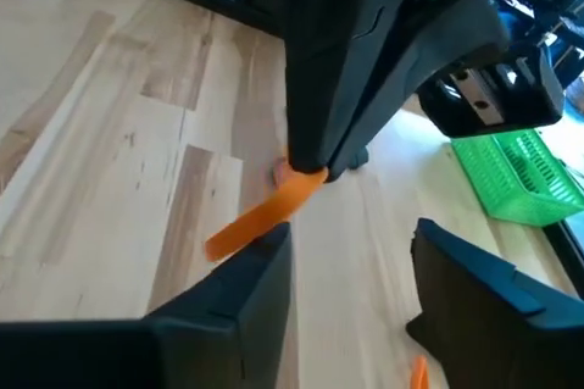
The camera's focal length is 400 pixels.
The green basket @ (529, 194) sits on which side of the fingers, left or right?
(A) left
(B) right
(B) right
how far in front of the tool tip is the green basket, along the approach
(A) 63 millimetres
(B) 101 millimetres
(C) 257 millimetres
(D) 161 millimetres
(C) 257 millimetres
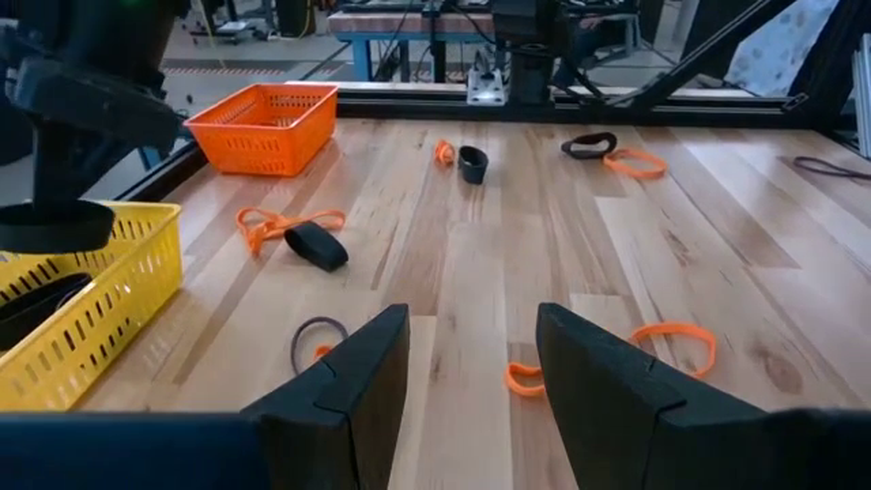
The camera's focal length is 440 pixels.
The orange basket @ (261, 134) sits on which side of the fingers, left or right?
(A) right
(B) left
(B) left
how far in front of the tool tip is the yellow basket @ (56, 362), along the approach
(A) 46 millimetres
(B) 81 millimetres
(B) 81 millimetres
